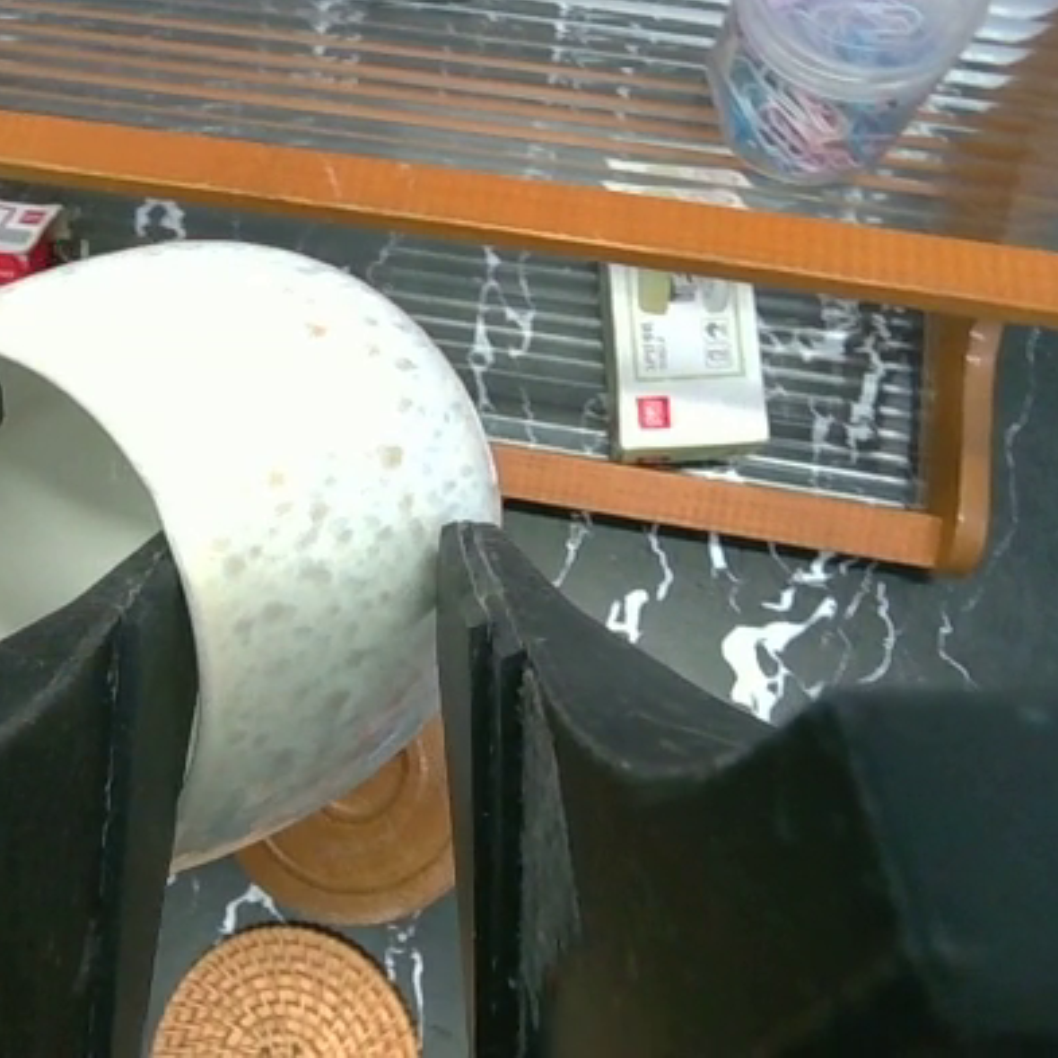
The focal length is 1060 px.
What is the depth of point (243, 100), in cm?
33.2
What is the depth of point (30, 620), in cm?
18.4
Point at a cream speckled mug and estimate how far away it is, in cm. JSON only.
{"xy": [227, 397], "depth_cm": 13.4}
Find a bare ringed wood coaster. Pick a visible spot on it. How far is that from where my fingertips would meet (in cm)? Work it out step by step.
Where the fingertips would meet: at (323, 541), depth ≈ 14.9 cm
Bare ringed wood coaster: at (281, 989), depth ≈ 38.5 cm
Ahead = object depth - fingertip depth = 38.5 - 14.9 = 23.6 cm
Right of the fingertips ≈ -2.9 cm
Down from the fingertips ≈ 19.1 cm
Straight-line distance = √(ahead² + right² + down²) = √(23.6² + (-2.9)² + 19.1²) = 30.5 cm
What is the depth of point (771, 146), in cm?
29.3
